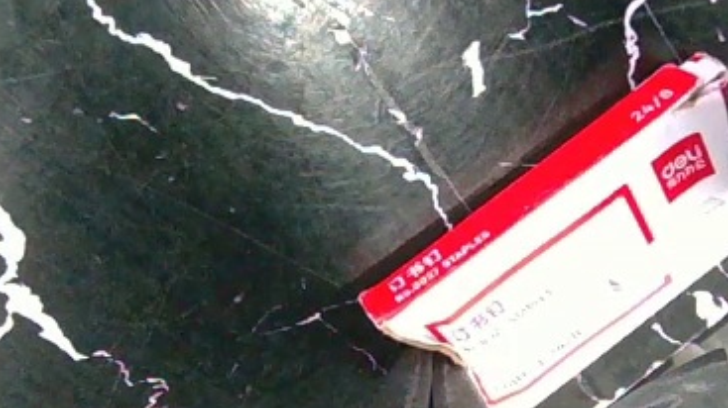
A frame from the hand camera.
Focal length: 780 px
Tell the distance of the fingers tips to the red-and-white box near (637, 204). (Unit: millimeters) Answer: 50 mm
how far in front of the tool tip is the small white scrap near (475, 66), along the approach
(Unit: millimeters) Answer: 22 mm
Work out how far left or right the small white scrap near (475, 66) is from the claw. (Unit: millimeters) Answer: Right by 7 mm
